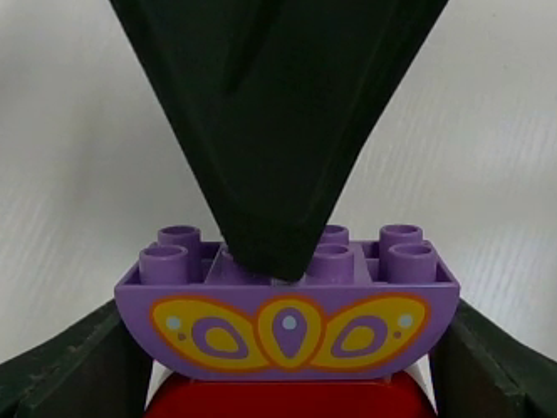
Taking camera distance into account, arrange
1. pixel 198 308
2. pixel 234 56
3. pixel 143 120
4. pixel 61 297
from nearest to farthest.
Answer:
pixel 234 56 → pixel 198 308 → pixel 61 297 → pixel 143 120

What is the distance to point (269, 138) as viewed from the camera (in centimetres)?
10.3

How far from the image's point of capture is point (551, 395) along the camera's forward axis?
0.084 meters

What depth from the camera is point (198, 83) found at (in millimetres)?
98

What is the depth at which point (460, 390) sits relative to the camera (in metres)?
0.114

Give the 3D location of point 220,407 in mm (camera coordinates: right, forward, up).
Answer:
(-11, 124, -37)

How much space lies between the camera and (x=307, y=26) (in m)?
0.097

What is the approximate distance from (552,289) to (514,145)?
0.257 feet

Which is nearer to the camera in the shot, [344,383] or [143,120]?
[344,383]

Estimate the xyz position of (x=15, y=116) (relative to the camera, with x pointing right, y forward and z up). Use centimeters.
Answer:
(-12.1, 31.3, 4.3)

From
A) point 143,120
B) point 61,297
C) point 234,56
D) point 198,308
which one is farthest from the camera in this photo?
point 143,120

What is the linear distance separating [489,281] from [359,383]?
0.724 feet

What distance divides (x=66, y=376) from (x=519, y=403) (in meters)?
0.064

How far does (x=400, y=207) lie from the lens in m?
0.327

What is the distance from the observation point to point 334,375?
0.402 feet

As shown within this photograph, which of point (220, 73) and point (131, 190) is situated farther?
point (131, 190)

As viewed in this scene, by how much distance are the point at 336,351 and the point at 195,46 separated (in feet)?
0.195

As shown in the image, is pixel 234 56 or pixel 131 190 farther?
pixel 131 190

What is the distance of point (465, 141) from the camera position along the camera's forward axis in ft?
1.114

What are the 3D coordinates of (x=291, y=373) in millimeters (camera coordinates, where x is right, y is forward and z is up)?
(2, 123, -31)

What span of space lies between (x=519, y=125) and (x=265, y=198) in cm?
27.7

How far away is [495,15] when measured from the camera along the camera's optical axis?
359 millimetres

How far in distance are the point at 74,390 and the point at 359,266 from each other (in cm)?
5.8
